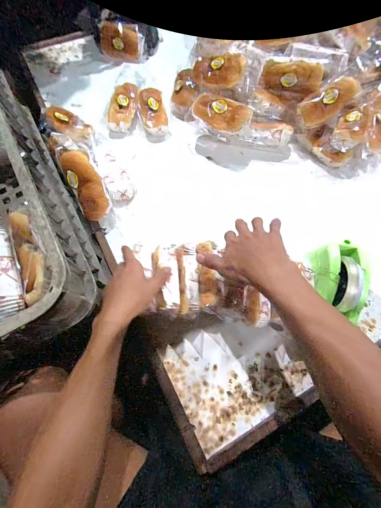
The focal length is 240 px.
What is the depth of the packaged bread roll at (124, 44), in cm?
72.7
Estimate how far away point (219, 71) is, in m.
0.555
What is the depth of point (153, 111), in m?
0.606
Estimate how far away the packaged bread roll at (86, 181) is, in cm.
49.7
